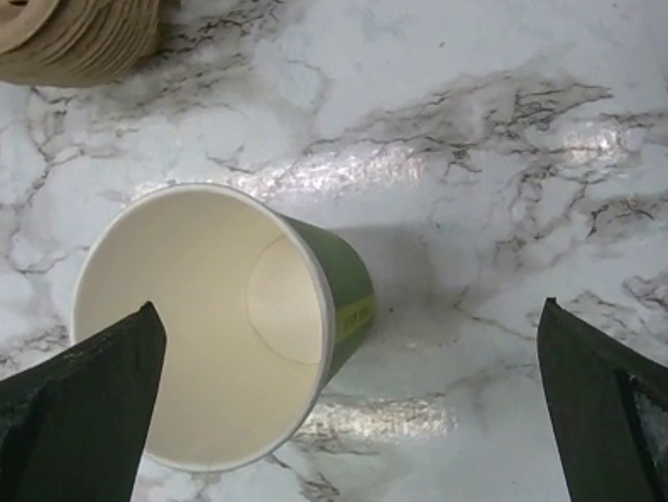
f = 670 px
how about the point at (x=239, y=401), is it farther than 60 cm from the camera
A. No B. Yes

A.

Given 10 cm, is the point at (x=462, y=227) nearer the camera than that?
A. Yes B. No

B.

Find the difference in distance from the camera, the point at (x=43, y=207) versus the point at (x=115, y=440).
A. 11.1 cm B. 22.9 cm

B.

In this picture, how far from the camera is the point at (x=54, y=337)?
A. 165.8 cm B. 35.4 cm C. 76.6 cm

B.

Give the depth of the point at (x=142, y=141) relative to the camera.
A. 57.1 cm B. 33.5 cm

B.

